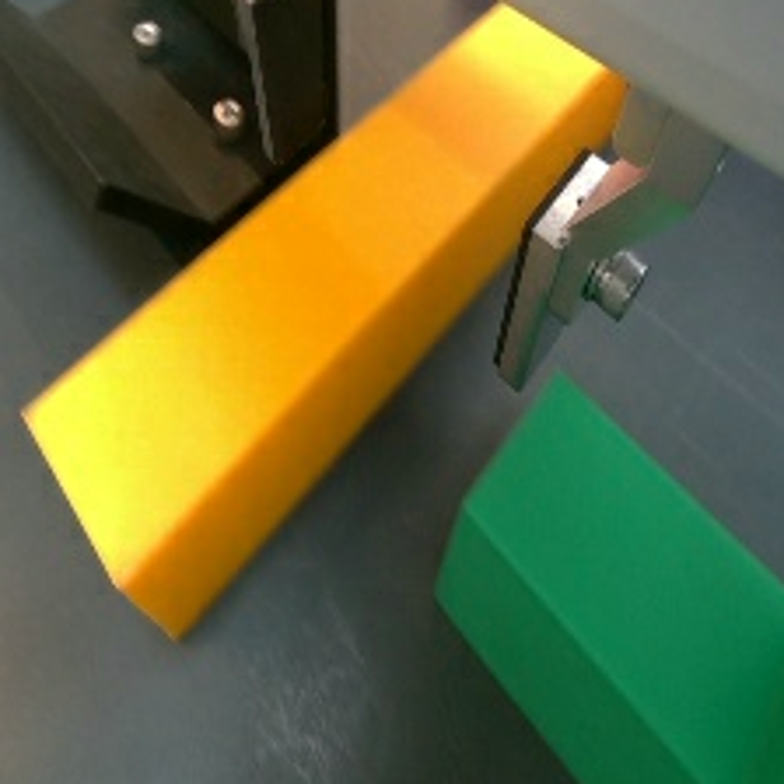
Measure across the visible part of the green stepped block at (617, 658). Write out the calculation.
Actual span ≈ 4.8 cm
Edges: (546, 733), (733, 538)
Apparent span = √((733 − 546)² + (733 − 538)²) = 270 px
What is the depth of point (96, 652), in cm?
12.6
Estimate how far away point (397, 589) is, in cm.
13.3
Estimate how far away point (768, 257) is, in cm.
18.0
